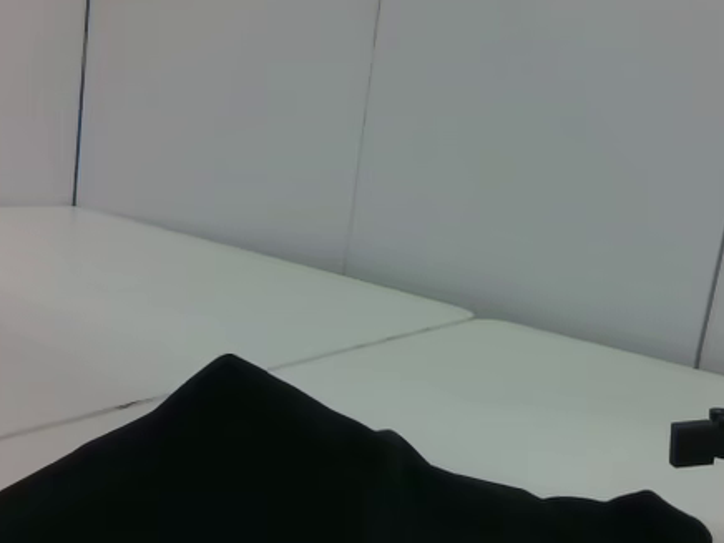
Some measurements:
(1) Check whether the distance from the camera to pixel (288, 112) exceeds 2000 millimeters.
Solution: no
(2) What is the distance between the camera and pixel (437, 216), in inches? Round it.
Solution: The depth is 39 inches.
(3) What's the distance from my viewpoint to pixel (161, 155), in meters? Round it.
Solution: Estimated at 1.14 meters.
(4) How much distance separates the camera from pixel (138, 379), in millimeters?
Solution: Estimated at 627 millimeters.
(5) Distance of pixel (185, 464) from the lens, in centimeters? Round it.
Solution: Somewhere near 48 centimeters.
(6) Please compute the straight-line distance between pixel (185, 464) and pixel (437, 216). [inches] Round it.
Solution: Approximately 22 inches.
